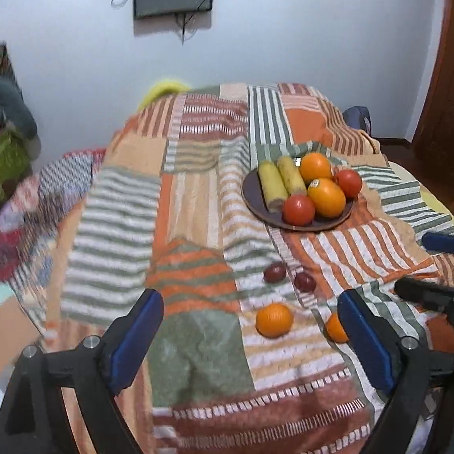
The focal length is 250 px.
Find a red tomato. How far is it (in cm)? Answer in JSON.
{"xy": [298, 206], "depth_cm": 34.4}
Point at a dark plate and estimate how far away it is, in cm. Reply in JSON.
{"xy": [251, 188], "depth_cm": 41.3}
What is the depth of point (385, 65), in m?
1.381
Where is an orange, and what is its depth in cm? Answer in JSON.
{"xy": [273, 321], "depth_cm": 22.3}
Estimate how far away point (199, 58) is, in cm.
109.5
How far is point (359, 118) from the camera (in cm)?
141.5
